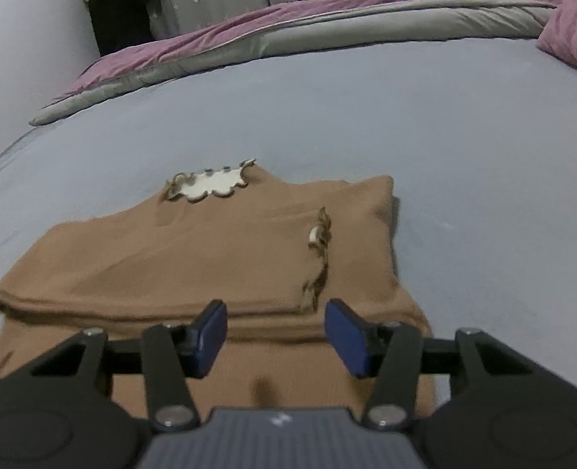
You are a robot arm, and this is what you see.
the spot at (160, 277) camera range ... 266 millimetres
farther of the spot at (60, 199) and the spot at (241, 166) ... The spot at (60, 199)
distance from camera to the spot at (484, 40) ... 629 millimetres
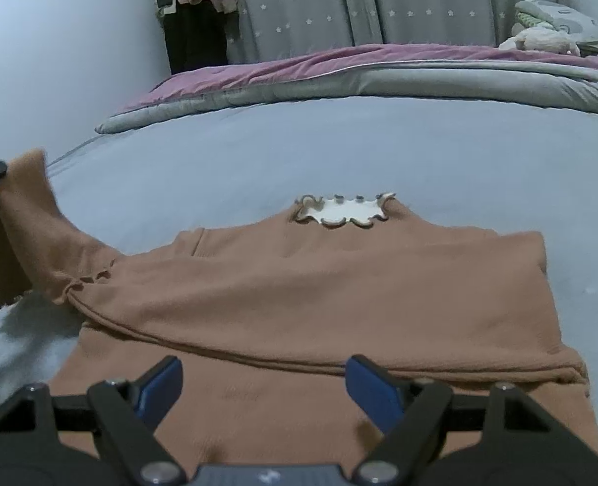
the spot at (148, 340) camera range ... 247 millimetres
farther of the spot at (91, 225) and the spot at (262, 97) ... The spot at (262, 97)
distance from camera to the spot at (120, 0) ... 1802 millimetres
